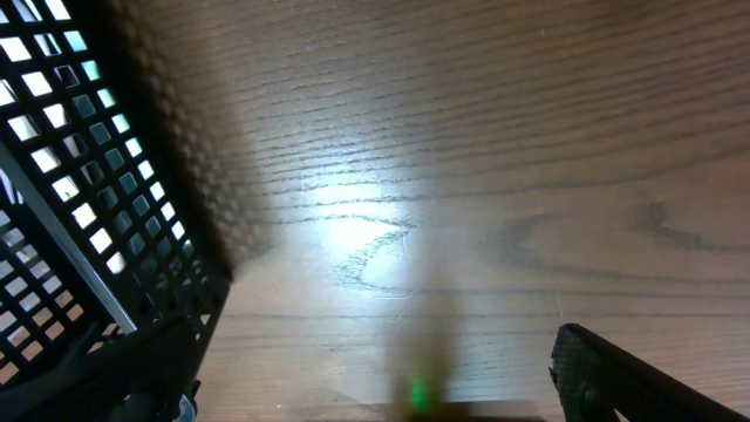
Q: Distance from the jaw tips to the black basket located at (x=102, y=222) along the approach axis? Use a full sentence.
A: Along the gripper's pointing direction, the black basket located at (x=102, y=222) lies ahead of the fingertips by 0.067 meters.
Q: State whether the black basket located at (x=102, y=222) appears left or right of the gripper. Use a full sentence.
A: Relative to my fingers, the black basket located at (x=102, y=222) is on my left.
